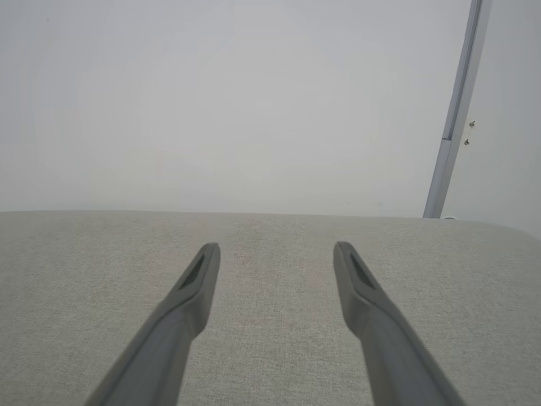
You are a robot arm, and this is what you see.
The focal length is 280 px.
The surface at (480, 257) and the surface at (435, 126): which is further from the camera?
The surface at (435, 126)
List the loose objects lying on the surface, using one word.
None
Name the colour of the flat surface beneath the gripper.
Greyish beige
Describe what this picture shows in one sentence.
Two grey gripper fingers extend over an empty, greyish-beige surface, with a plain pale wall behind it and a slanted grey post at the right.
